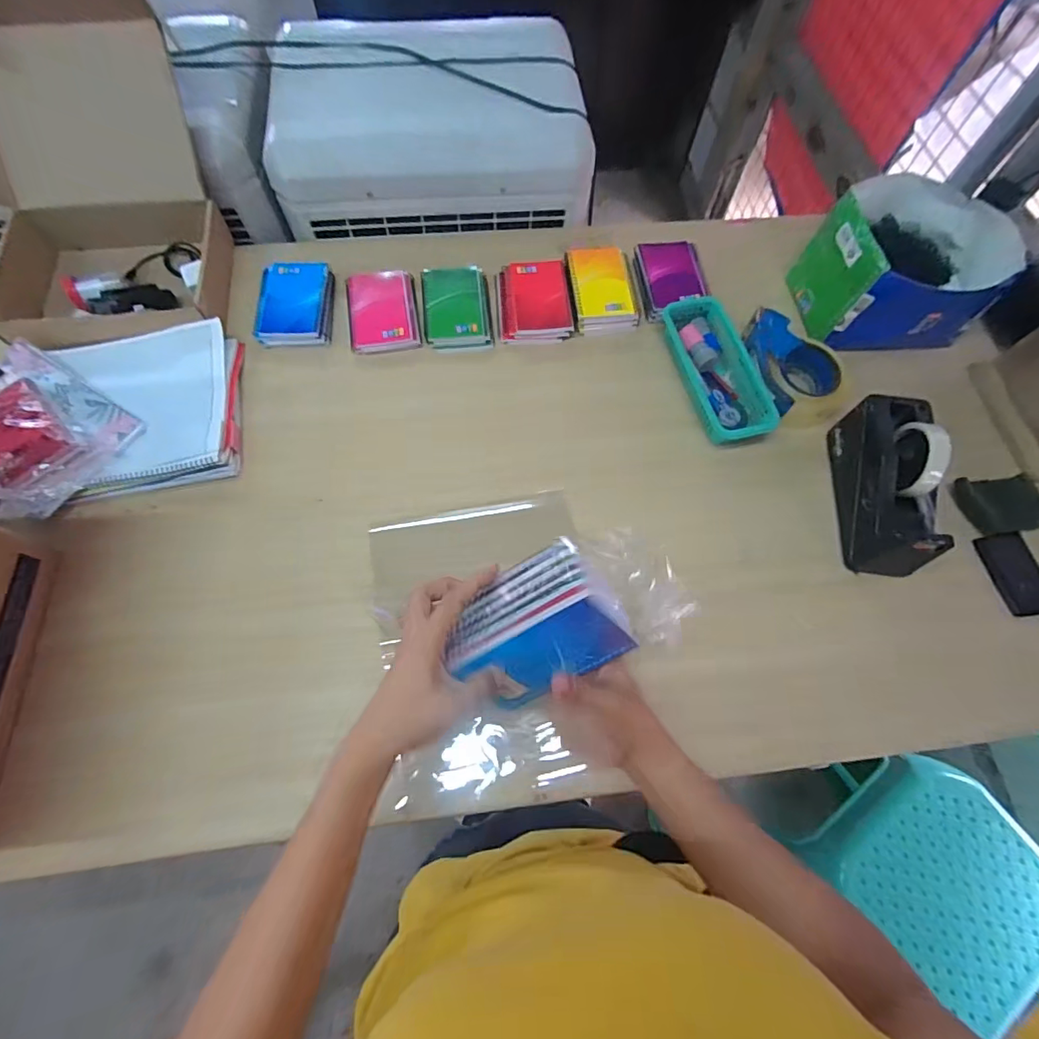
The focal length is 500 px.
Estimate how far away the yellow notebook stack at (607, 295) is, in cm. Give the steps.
Edge pixels: (595, 246), (610, 331)
True size ≈ 12.9 cm
Apparent size = √((610 − 595)² + (331 − 246)²) = 86 px
Depth = focal length × true size ÷ apparent size = 500 × 12.9 ÷ 86 = 75.0 cm
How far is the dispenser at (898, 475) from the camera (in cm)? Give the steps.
Edge pixels: (889, 395), (889, 577)
True size ≈ 22.1 cm
Apparent size = 577 − 395 = 182 px
Depth = focal length × true size ÷ apparent size = 500 × 22.1 ÷ 182 = 60.7 cm
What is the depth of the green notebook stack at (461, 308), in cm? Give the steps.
Edge pixels: (456, 268), (456, 348)
True size ≈ 12.0 cm
Apparent size = 348 − 268 = 80 px
Depth = focal length × true size ÷ apparent size = 500 × 12.0 ÷ 80 = 75.0 cm
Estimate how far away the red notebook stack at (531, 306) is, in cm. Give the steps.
Edge pixels: (536, 260), (536, 342)
True size ≈ 12.2 cm
Apparent size = 342 − 260 = 82 px
Depth = focal length × true size ÷ apparent size = 500 × 12.2 ÷ 82 = 74.4 cm
